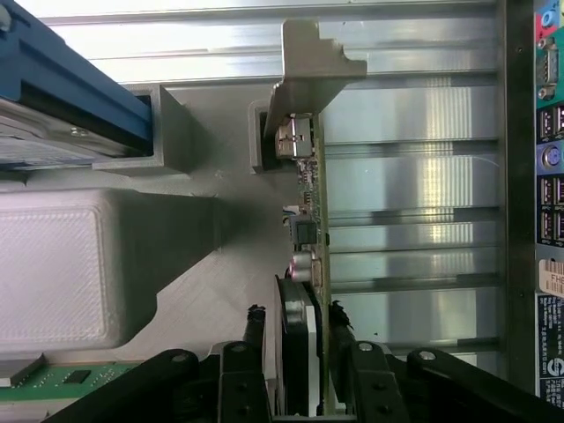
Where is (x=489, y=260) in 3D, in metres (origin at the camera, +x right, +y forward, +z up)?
(0.123, 0.203, -0.026)

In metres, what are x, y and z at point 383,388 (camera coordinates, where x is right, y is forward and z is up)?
(0.024, 0.082, -0.041)

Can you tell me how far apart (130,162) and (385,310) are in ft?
0.528

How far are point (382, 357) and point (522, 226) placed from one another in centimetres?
13.8

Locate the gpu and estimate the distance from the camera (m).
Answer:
(313, 221), 0.133 m

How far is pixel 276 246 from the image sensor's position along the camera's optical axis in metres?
0.199

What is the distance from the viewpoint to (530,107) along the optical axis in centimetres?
18.2

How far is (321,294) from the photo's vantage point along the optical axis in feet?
0.413

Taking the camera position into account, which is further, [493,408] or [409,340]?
[409,340]

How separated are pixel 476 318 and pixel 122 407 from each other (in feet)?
0.652

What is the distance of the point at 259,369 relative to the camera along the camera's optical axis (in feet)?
0.299

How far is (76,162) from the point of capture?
172mm

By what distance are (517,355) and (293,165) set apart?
0.539ft

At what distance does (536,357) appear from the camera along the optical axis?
19.0 centimetres

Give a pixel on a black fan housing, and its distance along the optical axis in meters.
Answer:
(295, 345), 0.120 meters

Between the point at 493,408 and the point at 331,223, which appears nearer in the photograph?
the point at 493,408

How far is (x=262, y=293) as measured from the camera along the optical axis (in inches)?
7.89

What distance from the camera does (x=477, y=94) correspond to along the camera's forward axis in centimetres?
19.9
